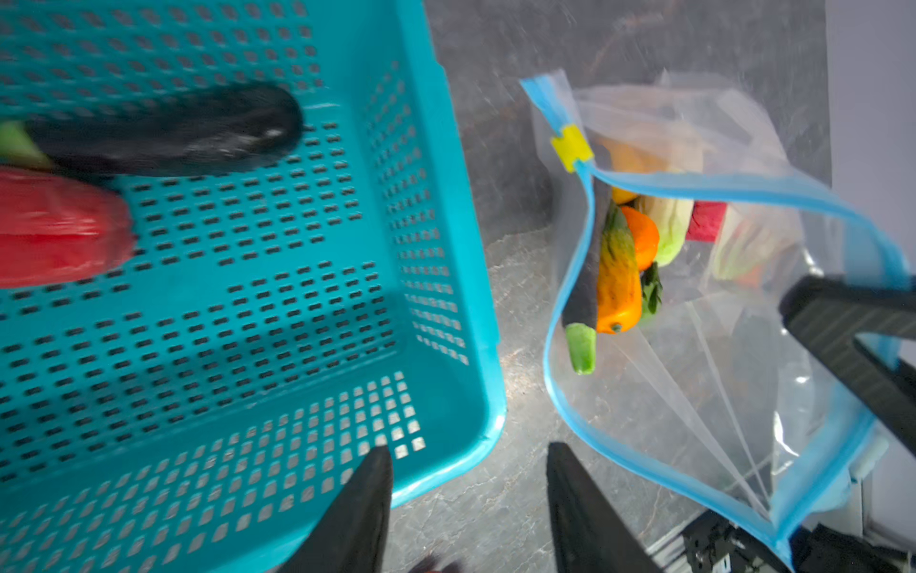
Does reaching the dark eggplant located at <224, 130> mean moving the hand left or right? left
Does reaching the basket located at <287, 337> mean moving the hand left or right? left
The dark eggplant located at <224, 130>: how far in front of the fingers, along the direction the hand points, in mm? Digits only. 146
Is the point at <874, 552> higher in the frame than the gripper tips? no
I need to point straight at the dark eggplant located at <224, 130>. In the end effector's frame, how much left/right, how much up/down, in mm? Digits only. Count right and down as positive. -138, -78
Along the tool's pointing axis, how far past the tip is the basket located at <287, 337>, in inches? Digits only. 5.5
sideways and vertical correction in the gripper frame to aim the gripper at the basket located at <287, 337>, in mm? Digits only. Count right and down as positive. -129, 55
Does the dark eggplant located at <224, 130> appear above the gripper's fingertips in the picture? yes
